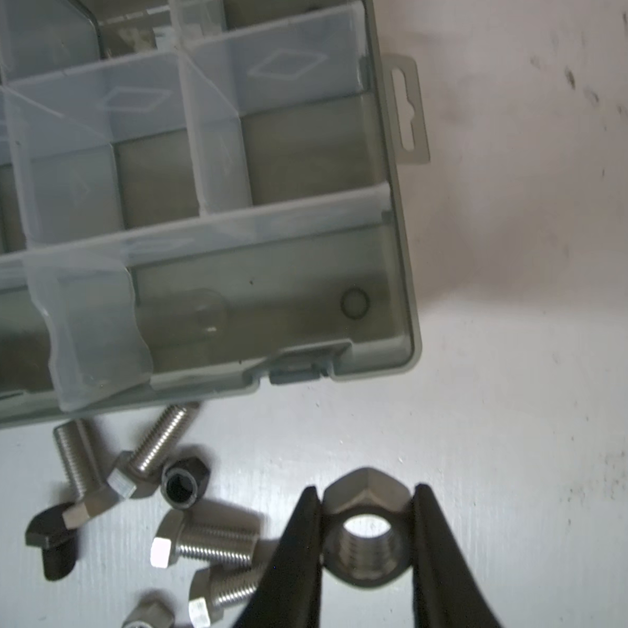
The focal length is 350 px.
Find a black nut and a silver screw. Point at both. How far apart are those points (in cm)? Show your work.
Black nut: at (185, 473), depth ≈ 18.7 cm
Silver screw: at (94, 495), depth ≈ 18.3 cm
Offset across the image ≈ 4.6 cm
Depth offset = 18.7 - 18.3 = 0.4 cm
Straight-line distance = sqrt(offset across the image^2 + depth offset^2) = sqrt(4.6^2 + 0.4^2) = 4.6 cm
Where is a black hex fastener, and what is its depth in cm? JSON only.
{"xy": [48, 534], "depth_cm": 18.3}
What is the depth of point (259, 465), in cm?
19.5
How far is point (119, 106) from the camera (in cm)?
16.4
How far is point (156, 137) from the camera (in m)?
0.191
